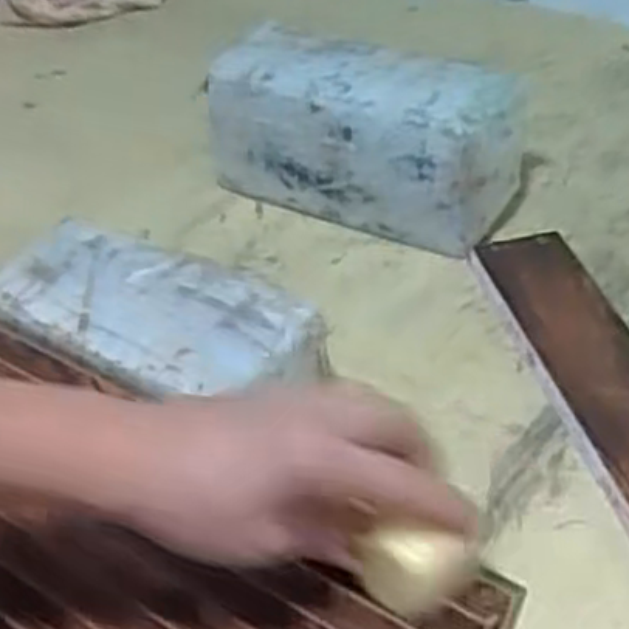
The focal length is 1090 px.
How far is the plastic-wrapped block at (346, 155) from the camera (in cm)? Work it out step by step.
Opposite edges: (207, 108), (521, 173)
True size ~ 22.7 cm
Apparent size = sqrt((521 - 207)**2 + (173 - 108)**2) = 321 px
Depth = focal length * true size / apparent size = 1090 * 22.7 / 321 = 77.1 cm
